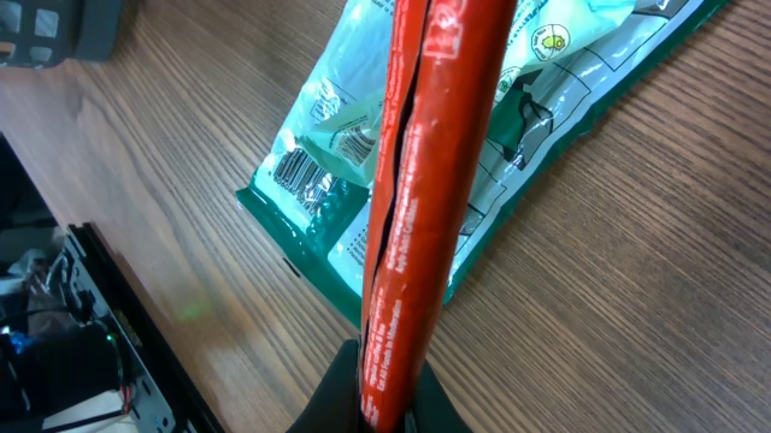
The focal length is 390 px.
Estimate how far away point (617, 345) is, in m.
0.16
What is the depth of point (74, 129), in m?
0.42
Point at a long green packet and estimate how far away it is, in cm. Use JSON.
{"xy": [309, 205], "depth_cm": 22.3}
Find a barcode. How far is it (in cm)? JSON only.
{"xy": [301, 176], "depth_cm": 22.3}
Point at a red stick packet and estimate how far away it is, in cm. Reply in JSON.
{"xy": [451, 31], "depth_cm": 5.1}
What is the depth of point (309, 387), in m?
0.27
